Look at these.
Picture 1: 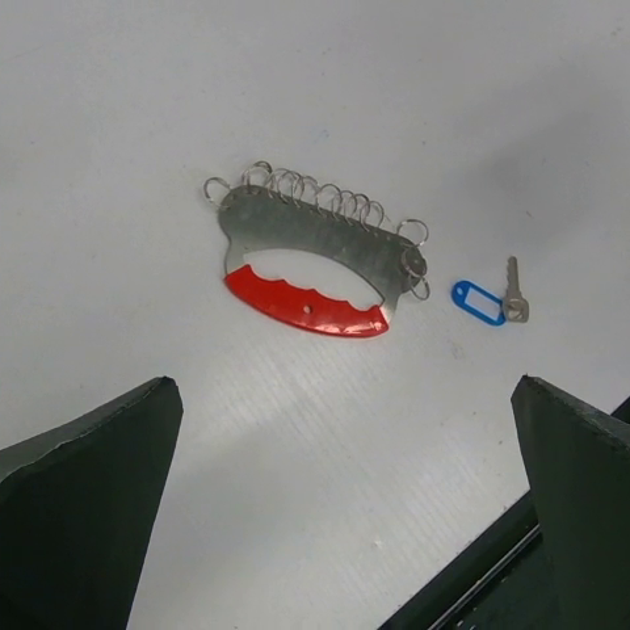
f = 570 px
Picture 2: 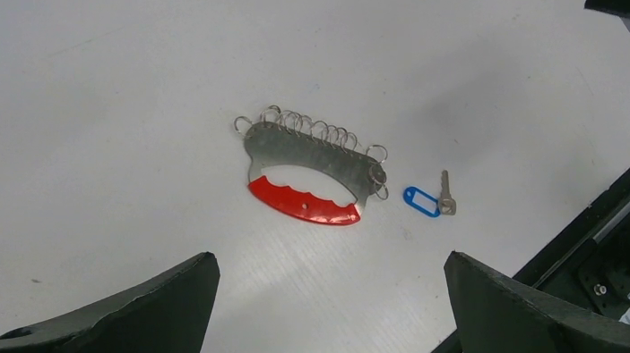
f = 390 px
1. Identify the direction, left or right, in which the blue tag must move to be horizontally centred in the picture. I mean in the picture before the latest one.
left
